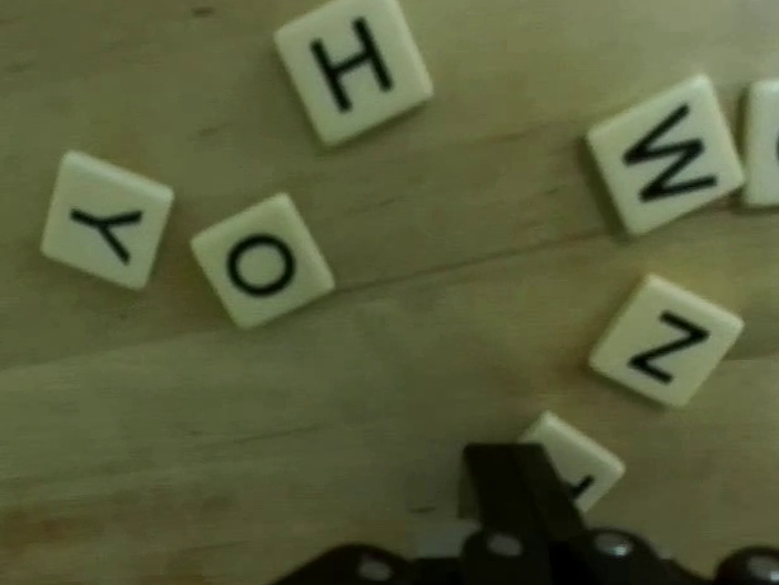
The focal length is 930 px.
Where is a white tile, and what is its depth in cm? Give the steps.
Pixel: (350, 50)
Endpoints: (327, 2), (383, 121)
Apparent size = sqrt((383 - 327)**2 + (121 - 2)**2) = 132 px
Physical size ~ 1.9 cm
Distance from the camera = focal length * physical size / apparent size = 930 * 1.9 / 132 = 13.4 cm
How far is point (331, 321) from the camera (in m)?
0.165
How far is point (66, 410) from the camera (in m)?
0.179
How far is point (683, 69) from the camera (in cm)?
14.0
